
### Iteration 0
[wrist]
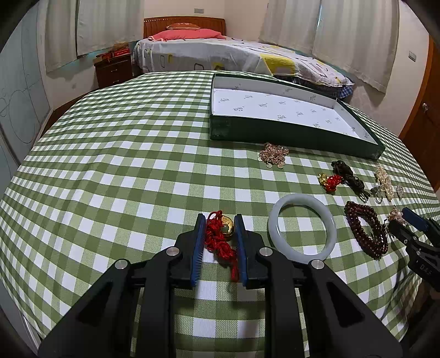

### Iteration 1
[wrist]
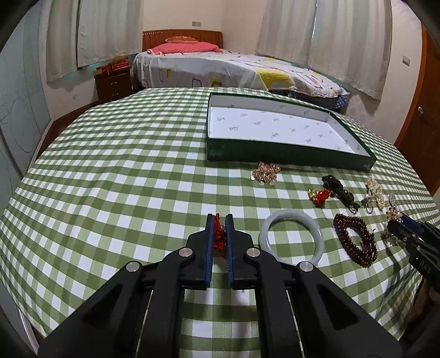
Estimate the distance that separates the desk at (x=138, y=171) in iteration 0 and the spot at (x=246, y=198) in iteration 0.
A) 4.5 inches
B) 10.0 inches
A)

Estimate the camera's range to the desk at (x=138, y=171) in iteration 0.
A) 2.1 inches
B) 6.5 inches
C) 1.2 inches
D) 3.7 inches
B)

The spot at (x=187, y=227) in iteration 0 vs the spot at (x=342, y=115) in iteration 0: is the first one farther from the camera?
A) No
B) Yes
A)

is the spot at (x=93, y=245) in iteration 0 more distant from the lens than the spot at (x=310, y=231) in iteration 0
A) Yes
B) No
B)

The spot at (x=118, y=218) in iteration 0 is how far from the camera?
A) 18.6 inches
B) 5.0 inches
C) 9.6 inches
B)

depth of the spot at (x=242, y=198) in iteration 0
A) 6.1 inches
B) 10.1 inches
A)

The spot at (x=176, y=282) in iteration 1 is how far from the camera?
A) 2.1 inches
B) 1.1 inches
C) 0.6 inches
A)

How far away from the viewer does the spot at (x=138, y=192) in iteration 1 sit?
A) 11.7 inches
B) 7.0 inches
B)

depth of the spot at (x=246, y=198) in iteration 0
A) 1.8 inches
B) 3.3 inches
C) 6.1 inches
C)

